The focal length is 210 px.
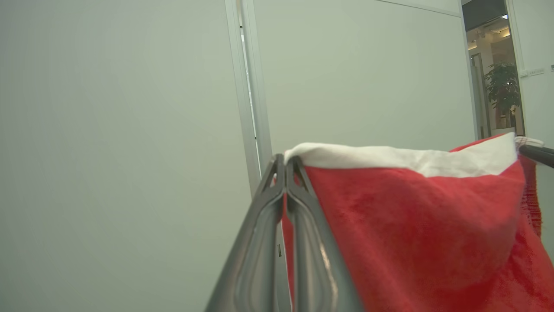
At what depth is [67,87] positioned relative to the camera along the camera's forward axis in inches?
15.49

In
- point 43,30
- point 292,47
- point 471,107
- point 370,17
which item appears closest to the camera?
point 43,30

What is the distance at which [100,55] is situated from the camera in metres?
0.41

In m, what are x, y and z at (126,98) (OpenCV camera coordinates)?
(-0.313, -0.105, 0.435)

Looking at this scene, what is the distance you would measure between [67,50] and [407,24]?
3.286ft

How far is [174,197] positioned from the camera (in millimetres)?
473

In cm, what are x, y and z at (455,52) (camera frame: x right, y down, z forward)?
(75.7, -40.7, 86.5)

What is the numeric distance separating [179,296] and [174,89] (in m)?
0.47

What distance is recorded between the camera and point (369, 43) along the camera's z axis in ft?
2.27

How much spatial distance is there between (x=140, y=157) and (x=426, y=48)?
3.335ft

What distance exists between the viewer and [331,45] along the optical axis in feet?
2.09

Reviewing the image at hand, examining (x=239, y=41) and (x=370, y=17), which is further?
(x=370, y=17)

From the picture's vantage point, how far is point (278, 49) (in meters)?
0.57

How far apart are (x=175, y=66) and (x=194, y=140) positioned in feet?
0.56

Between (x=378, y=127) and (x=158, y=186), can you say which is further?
(x=378, y=127)

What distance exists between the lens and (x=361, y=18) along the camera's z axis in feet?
2.23

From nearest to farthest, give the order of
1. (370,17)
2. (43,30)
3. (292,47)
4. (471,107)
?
(43,30), (292,47), (370,17), (471,107)

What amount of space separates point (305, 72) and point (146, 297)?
673mm

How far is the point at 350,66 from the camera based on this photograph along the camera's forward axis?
663 mm

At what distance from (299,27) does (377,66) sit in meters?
0.30

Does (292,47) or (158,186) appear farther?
(292,47)

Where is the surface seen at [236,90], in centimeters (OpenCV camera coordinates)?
(-10.0, -14.5, 52.2)

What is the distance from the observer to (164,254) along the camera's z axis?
0.46 meters
